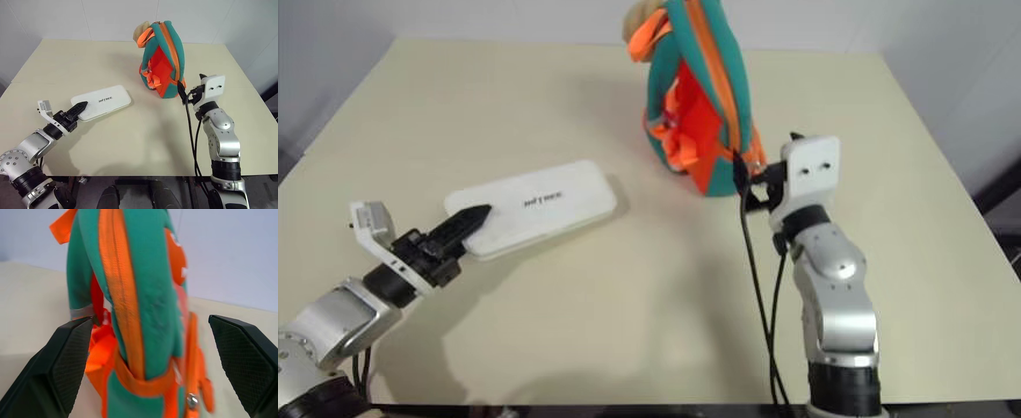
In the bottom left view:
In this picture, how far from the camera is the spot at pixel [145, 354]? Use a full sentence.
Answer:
The spot at pixel [145, 354] appears at a camera distance of 0.093 m.
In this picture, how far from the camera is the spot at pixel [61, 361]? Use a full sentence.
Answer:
The spot at pixel [61, 361] appears at a camera distance of 0.063 m.
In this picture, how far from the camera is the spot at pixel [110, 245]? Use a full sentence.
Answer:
The spot at pixel [110, 245] appears at a camera distance of 0.087 m.
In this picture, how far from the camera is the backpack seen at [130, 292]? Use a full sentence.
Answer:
The backpack seen at [130, 292] appears at a camera distance of 0.086 m.
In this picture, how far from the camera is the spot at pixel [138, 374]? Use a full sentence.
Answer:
The spot at pixel [138, 374] appears at a camera distance of 0.097 m.
